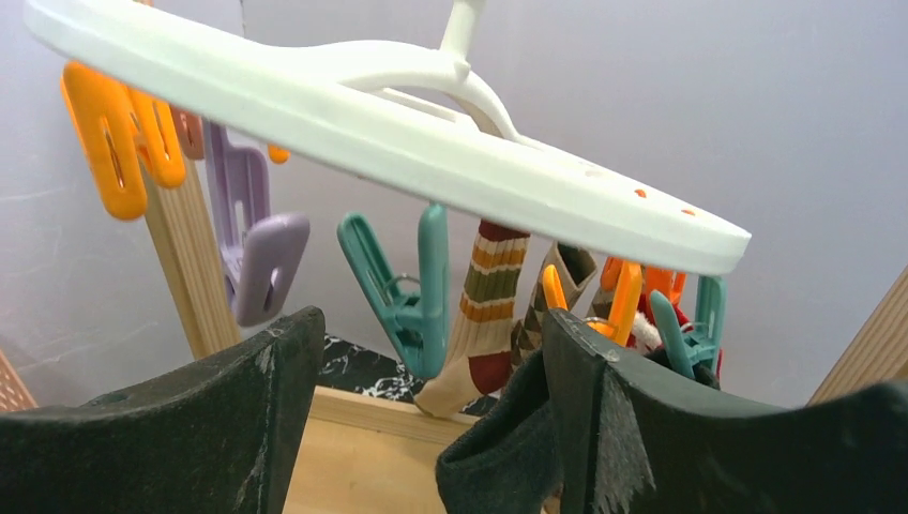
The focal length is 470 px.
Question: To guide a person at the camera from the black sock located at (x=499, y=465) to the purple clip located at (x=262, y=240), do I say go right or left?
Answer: left

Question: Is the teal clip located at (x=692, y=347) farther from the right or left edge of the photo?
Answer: left

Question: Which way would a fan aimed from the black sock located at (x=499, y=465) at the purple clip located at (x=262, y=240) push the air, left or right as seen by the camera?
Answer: left

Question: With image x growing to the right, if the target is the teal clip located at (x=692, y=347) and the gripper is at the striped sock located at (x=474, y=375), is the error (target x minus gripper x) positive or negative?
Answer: positive

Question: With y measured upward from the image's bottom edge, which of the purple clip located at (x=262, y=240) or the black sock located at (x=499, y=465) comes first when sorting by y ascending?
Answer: the black sock

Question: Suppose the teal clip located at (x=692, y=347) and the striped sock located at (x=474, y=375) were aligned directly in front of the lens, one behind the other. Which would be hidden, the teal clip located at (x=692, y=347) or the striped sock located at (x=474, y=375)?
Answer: the striped sock

